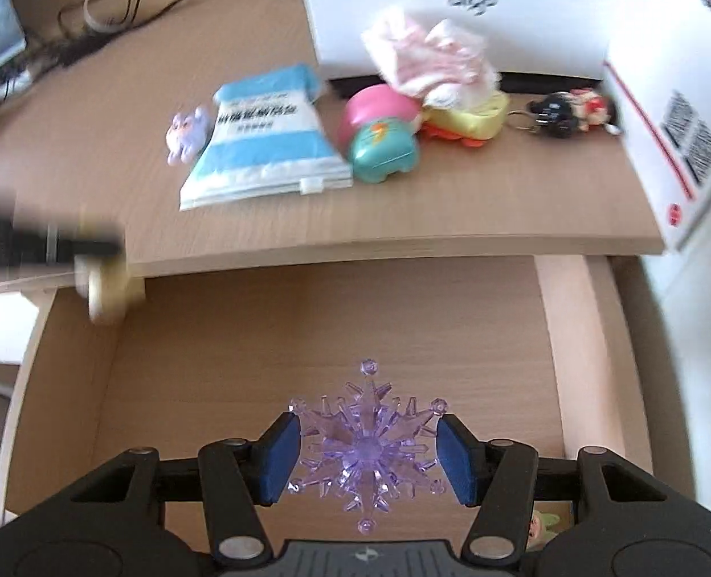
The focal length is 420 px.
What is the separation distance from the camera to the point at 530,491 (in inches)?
2.68

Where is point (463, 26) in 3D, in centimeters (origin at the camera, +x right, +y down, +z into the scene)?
(6.8, -17.4, 23.0)

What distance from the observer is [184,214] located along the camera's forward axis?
26.5 cm

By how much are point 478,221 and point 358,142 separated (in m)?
0.08

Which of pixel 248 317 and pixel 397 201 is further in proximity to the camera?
pixel 248 317

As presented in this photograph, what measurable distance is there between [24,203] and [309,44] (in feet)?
1.10

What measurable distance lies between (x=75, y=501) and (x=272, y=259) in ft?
0.63

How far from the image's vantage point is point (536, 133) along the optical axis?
0.25 m

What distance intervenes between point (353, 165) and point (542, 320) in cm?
17.4

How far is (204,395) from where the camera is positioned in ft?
0.98

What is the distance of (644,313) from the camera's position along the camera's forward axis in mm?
210

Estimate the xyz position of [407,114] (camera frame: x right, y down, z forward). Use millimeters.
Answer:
(29, -100, 226)

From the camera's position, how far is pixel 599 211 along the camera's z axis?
0.21 meters

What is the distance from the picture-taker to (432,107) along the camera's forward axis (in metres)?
0.23

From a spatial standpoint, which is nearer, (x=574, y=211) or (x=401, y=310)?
(x=574, y=211)

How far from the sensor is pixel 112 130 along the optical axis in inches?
14.07

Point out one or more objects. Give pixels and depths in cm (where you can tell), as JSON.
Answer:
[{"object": "small pale figurine", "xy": [186, 132], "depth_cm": 26.0}, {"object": "blue-and-white packet", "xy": [264, 137], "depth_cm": 21.8}, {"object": "purple crystal snowflake", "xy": [368, 445]}, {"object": "dark keychain", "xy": [569, 109], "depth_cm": 22.3}, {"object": "pink-and-teal toy", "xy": [381, 135], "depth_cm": 22.5}, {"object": "white box", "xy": [674, 81]}]
